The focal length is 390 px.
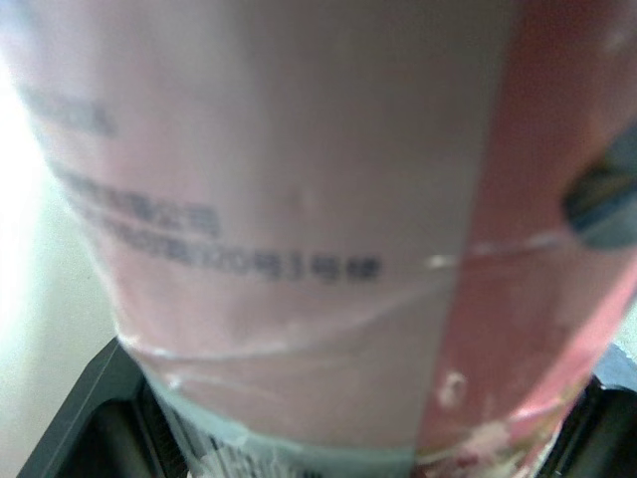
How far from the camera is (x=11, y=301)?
0.140 m

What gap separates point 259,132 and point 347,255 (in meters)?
0.021

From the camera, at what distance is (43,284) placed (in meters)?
0.140

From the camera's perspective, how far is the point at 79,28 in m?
0.062

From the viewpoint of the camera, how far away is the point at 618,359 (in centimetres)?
6.2

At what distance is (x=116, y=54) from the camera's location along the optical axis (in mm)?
59

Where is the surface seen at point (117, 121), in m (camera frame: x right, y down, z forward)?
(-0.034, -0.019, 0.064)

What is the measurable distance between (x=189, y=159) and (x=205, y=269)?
1.7cm

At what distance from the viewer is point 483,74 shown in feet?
0.193

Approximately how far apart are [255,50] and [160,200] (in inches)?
1.04

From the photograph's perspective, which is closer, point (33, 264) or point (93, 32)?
point (93, 32)

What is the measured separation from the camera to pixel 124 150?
0.065 m

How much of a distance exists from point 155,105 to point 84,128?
24 mm

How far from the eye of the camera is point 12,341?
0.135 meters

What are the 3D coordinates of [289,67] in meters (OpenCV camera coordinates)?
(-0.004, -0.023, 0.053)

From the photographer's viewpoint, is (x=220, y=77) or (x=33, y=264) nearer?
(x=220, y=77)

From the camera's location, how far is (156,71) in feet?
0.185

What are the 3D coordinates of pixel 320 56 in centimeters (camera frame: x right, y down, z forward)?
(0.0, -2.4, 5.2)

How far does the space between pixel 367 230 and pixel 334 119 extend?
0.016 metres

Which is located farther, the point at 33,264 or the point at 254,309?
the point at 33,264
